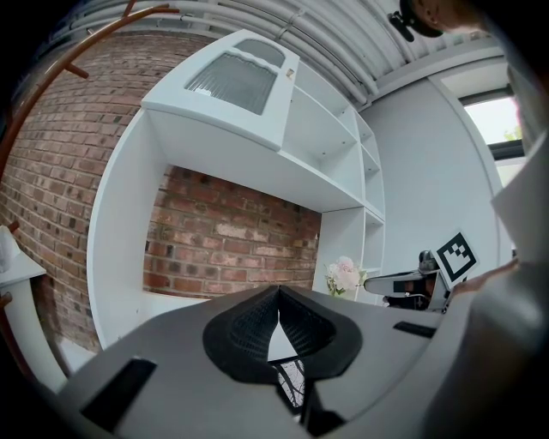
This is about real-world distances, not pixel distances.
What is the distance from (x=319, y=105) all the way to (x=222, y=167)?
0.425 m

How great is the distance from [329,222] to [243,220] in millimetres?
403

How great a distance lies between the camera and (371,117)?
102.8 cm

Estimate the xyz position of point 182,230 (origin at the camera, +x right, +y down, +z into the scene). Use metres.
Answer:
(-0.348, 0.036, 0.417)

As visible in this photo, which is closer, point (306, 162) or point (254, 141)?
point (254, 141)

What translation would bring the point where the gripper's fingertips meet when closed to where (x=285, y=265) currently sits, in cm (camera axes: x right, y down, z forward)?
(3.3, 17.1, 52.0)

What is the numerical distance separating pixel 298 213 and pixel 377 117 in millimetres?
1469

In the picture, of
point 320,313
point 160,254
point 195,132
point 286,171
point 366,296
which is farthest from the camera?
point 366,296

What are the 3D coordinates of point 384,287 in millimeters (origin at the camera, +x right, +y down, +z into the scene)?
(182, 114, 169)

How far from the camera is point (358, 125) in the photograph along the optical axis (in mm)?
673

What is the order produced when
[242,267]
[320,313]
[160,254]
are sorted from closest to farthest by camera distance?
[320,313]
[160,254]
[242,267]

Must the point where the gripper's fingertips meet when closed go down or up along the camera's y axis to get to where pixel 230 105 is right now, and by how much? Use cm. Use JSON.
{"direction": "up", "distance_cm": 28.4}

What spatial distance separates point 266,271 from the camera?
1.887 feet

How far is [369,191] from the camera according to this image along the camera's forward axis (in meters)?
0.697

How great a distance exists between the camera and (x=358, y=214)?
0.479 m

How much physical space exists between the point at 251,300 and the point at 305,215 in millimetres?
667

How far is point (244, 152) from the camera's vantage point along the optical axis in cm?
27.8

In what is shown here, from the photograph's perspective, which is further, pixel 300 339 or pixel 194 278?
pixel 194 278

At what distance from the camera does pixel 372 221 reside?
0.590 m

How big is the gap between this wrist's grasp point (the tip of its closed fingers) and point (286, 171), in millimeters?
292

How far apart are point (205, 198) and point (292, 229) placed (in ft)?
1.420

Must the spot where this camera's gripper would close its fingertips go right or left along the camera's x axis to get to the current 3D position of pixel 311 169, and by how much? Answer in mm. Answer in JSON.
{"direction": "right", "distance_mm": 82}

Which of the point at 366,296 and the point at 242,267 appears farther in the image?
the point at 366,296

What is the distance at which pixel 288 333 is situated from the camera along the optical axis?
0.088 metres

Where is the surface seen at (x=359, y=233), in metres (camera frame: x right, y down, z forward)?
(0.326, 0.052, 0.461)

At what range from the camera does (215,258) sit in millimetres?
471

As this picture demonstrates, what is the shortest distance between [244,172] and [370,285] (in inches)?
16.53
